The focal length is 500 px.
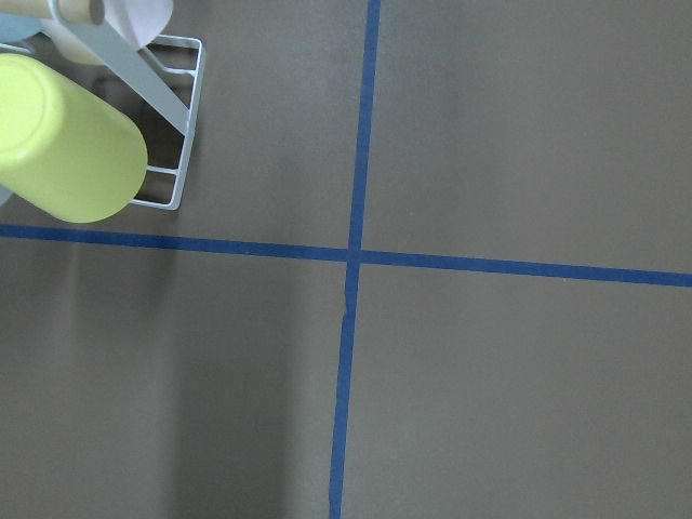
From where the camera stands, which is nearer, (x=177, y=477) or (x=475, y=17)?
(x=177, y=477)

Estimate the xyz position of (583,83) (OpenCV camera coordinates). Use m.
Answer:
(0.184, -0.136, 0.390)

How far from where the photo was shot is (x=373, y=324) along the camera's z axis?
375 millimetres

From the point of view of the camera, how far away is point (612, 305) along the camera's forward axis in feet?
1.229

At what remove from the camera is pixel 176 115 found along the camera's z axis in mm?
354

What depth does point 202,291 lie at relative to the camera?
37.8 centimetres

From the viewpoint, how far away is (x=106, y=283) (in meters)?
0.379

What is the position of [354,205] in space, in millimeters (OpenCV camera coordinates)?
(5, -40, 383)

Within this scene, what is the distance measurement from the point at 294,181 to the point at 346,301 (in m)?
0.100

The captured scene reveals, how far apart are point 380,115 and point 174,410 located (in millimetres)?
272

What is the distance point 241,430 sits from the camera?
14.56 inches

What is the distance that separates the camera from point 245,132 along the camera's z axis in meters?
0.387

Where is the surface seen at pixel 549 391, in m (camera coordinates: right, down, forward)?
(0.150, 0.100, 0.371)

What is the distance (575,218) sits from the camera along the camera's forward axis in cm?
38.0

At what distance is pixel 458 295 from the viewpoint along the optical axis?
1.234ft

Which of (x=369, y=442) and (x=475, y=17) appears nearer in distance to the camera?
(x=369, y=442)

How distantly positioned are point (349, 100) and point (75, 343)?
0.279 meters

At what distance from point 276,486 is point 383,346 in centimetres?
12.9

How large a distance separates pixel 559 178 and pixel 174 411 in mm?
339

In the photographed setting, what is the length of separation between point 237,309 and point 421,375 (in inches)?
5.76
